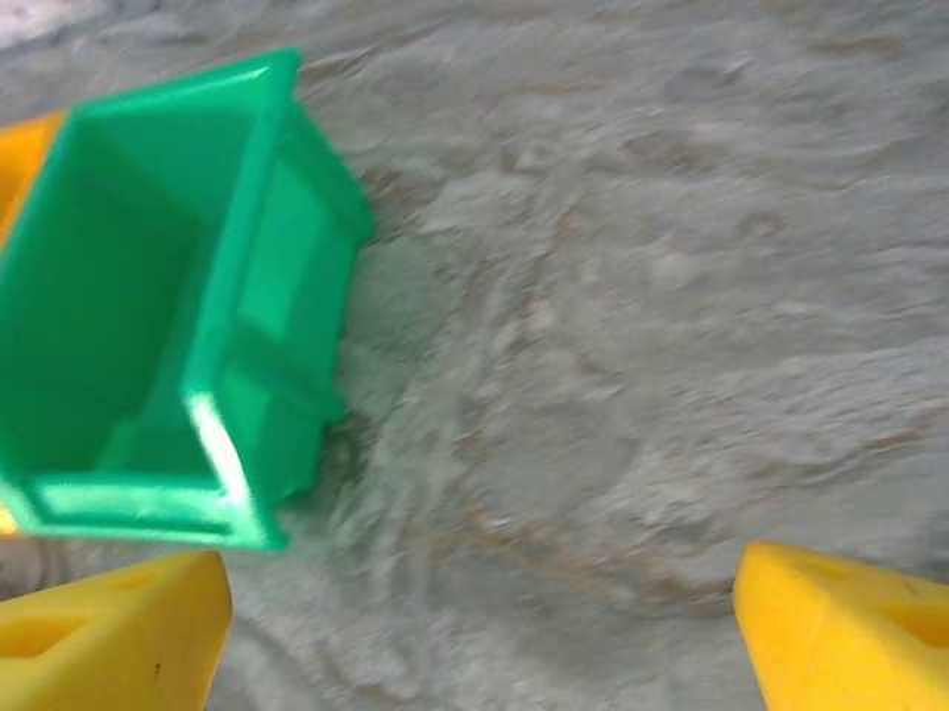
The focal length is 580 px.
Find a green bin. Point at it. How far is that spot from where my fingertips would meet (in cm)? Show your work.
Where the fingertips would meet: pixel (483, 575), depth ≈ 9.3 cm
Green bin: pixel (193, 225), depth ≈ 30.8 cm
Forward = object depth - fingertip depth = 30.8 - 9.3 = 21.5 cm
Right of the fingertips ≈ -15.3 cm
Down from the fingertips ≈ -10.5 cm
Distance = sqrt(forward^2 + right^2 + down^2) = sqrt(21.5^2 + (-15.3)^2 + (-10.5)^2) = 28.4 cm
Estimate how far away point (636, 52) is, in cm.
26.7
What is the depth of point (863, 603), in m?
0.069
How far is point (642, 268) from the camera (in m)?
0.222
